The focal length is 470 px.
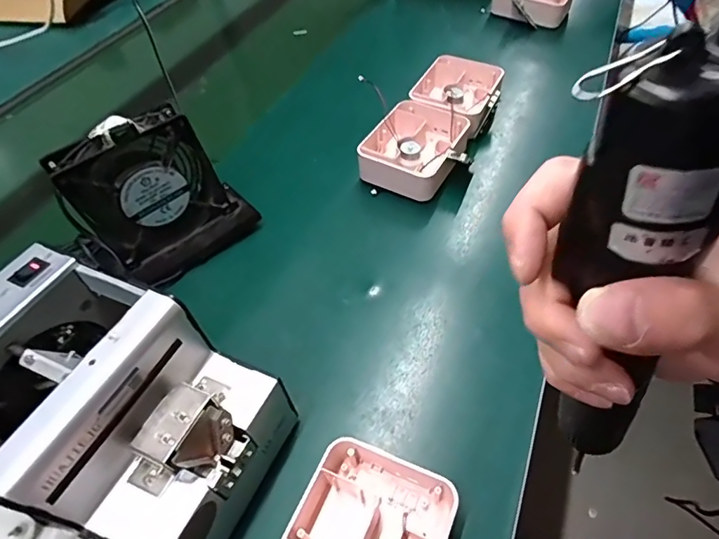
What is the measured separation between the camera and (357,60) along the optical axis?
2.834ft

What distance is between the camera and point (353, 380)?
40.4 cm

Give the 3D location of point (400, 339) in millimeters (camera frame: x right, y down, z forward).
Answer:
(39, 65, 428)

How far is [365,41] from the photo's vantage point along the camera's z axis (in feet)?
2.849

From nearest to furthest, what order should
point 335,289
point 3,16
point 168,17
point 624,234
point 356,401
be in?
point 624,234, point 356,401, point 335,289, point 3,16, point 168,17

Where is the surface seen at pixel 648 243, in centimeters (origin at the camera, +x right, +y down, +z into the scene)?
(8.1, -0.7, 12.2)

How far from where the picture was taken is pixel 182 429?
0.959 feet

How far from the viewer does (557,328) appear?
0.161 m

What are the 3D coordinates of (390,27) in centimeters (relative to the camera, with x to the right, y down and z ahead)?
(6.0, -45.0, 86.2)

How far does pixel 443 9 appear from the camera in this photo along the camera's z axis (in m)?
0.832

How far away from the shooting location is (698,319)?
12.0 cm

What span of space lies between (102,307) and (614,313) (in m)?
0.346

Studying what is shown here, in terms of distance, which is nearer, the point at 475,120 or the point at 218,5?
the point at 475,120

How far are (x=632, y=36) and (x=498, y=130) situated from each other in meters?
0.676

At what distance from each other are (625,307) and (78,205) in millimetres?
437

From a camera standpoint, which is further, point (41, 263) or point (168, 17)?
point (168, 17)

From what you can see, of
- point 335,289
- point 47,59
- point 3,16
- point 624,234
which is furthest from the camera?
point 3,16

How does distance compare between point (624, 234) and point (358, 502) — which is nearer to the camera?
point (624, 234)

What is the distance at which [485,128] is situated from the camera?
0.586m

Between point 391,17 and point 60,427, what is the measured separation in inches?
33.43

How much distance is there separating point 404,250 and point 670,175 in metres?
0.387

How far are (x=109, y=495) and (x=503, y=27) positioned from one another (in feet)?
2.736

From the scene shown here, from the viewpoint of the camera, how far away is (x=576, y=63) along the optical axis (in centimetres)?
74.5
